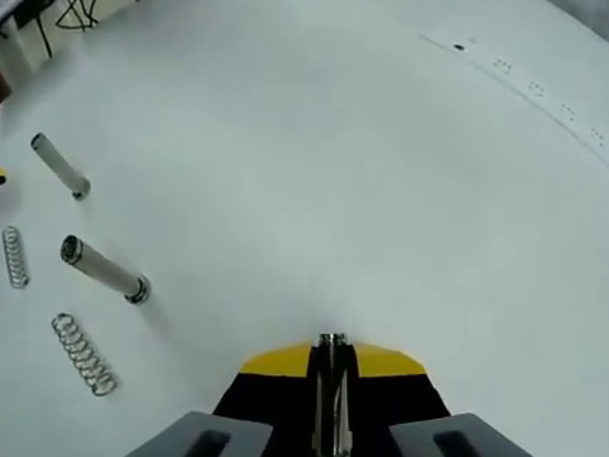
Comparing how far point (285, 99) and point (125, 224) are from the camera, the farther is point (285, 99).
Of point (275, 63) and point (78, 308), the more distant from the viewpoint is point (275, 63).
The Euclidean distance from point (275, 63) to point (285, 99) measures 52 millimetres.
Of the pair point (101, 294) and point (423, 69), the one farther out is point (423, 69).
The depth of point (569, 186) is 165 millimetres.
